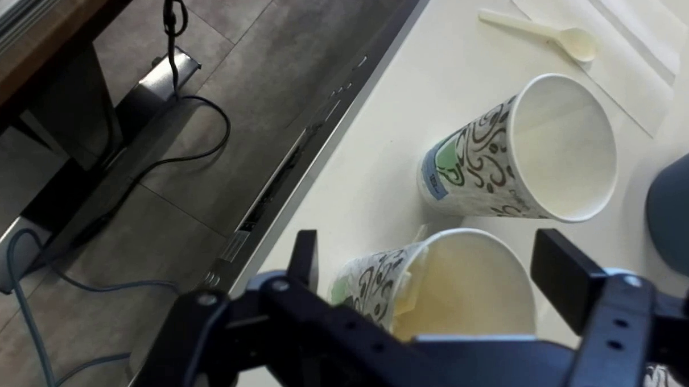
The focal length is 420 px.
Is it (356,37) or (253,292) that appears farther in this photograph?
(356,37)

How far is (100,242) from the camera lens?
950 mm

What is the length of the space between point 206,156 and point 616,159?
96.8cm

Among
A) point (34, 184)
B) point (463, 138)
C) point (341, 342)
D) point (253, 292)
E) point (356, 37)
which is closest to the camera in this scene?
point (341, 342)

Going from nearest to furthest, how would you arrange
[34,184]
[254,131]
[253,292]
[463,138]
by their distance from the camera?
[253,292] < [463,138] < [34,184] < [254,131]

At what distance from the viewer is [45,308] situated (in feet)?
2.934

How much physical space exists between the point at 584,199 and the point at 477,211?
0.064 meters

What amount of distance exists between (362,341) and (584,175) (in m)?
0.237

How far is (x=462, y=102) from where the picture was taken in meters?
0.357

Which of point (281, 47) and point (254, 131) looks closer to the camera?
point (254, 131)

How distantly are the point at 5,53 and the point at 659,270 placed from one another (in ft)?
2.066

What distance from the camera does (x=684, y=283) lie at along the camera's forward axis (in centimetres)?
45.0

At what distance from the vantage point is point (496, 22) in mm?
381

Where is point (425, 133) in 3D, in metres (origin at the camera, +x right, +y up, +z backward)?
(0.066, 0.049, -0.337)

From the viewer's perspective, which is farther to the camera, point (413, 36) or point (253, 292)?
point (413, 36)

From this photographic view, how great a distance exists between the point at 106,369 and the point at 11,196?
0.421 metres

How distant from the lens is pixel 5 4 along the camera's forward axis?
12.03 inches

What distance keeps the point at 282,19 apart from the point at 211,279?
104.5 centimetres

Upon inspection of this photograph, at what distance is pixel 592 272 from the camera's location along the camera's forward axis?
0.125 metres

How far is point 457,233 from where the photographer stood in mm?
200

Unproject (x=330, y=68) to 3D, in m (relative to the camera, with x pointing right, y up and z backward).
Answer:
(-0.042, 0.371, -1.236)

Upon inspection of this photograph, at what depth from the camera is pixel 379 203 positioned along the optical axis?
313 mm

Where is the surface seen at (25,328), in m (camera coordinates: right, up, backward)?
(-0.660, -0.279, -0.875)
